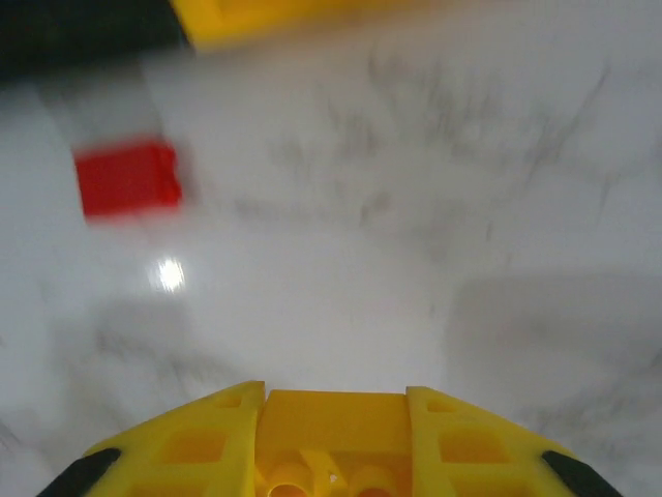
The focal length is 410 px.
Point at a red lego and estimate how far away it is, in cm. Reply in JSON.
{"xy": [125, 178], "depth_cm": 17.5}
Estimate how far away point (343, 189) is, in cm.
17.6
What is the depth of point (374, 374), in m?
0.178
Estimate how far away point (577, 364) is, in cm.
16.5
